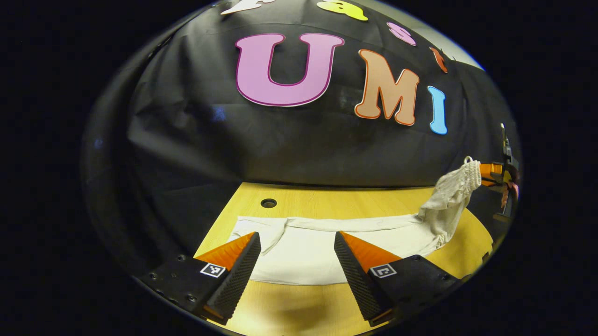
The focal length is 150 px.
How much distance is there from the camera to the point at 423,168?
1.839 feet

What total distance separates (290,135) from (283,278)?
0.44 meters

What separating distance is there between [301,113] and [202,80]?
14.43 inches

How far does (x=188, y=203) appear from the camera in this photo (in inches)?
17.94

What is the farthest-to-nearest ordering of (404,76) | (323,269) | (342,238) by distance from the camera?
1. (404,76)
2. (323,269)
3. (342,238)

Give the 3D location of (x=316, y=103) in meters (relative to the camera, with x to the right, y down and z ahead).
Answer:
(0.055, -0.229, 0.409)

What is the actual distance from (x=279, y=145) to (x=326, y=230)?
1.079 ft

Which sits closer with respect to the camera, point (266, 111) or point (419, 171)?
point (266, 111)

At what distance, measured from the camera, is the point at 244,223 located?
0.37 metres

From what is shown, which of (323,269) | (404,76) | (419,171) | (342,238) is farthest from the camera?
(419,171)

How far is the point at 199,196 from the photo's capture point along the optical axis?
47.6 cm

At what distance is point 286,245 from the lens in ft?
1.04

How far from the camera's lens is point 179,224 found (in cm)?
44.2

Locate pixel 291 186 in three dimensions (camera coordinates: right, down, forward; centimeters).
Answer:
(-2.7, 7.4, 58.6)

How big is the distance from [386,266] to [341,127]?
458mm

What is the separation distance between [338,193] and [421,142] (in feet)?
1.55

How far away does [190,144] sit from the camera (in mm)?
420

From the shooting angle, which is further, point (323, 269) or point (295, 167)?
point (295, 167)

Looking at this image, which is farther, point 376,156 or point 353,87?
point 376,156

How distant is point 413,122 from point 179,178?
3.152ft

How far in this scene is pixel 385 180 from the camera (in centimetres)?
57.5

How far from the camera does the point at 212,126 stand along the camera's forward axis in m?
0.41

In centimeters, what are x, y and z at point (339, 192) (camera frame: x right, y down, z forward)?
(16.4, 9.8, 57.8)
